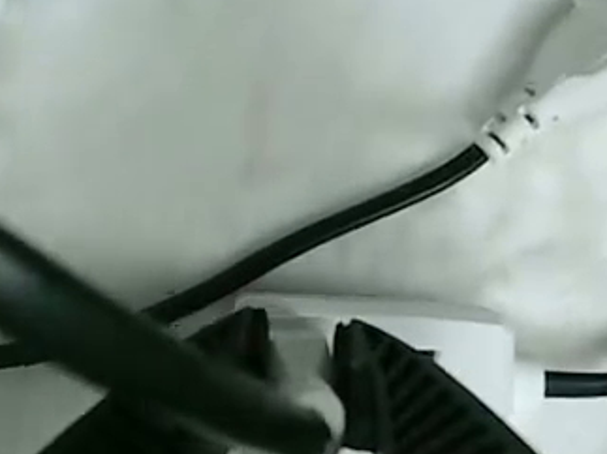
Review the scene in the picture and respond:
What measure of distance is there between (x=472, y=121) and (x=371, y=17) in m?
0.029

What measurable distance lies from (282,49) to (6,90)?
53mm

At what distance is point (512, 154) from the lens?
0.169 metres

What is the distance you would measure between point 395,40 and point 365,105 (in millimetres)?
15

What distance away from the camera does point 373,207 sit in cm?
16.3

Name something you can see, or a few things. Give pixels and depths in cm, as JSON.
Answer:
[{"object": "white connector block", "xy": [468, 359], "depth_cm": 15.4}]

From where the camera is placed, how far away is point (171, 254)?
160 mm

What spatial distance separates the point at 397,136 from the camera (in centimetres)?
16.7

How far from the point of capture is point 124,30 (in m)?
0.165

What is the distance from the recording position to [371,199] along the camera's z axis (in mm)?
165

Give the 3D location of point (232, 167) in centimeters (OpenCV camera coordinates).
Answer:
(-1.4, -1.1, 16.4)

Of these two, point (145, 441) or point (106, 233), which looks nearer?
point (145, 441)

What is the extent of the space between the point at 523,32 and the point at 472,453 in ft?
0.328

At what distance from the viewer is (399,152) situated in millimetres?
167

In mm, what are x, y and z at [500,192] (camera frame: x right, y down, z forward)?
(39, -7, 167)

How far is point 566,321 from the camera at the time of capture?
165 millimetres

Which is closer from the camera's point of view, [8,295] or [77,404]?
[8,295]

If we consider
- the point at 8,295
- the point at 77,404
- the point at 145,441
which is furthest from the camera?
the point at 77,404
